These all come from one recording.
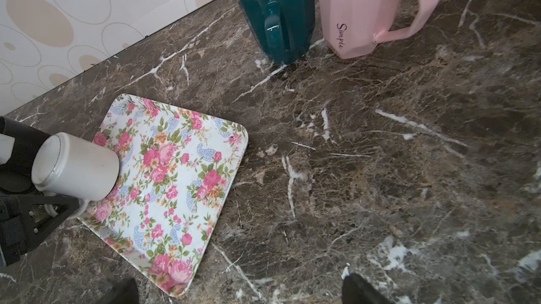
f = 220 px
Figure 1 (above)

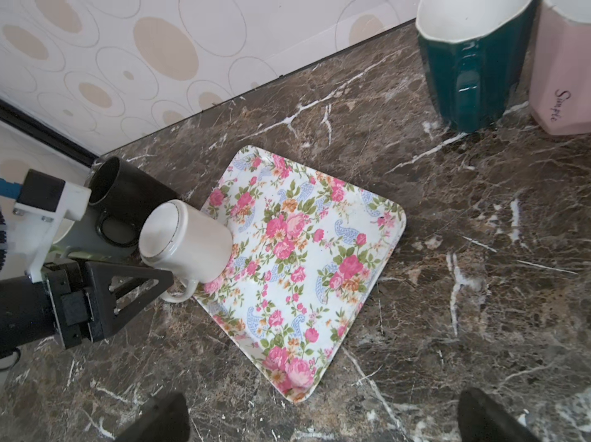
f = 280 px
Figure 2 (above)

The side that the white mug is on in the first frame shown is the left.
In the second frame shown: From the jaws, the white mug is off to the left as seen in the photo.
